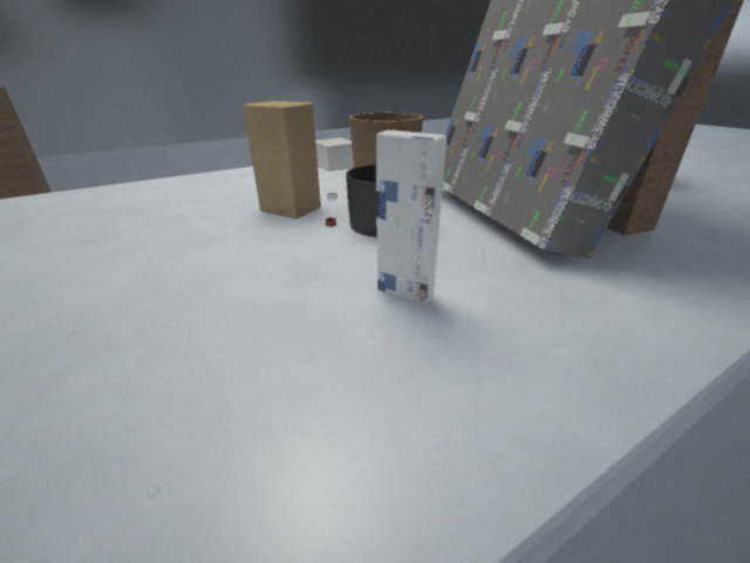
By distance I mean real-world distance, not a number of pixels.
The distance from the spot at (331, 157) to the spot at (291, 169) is 0.174 meters.
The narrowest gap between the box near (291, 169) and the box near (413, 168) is 0.135 meters.
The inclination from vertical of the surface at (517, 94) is 17°.
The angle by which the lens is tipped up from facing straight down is 60°.
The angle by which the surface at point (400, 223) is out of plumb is 0°.
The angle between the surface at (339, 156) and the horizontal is 90°.
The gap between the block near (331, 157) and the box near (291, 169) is 0.120 meters.
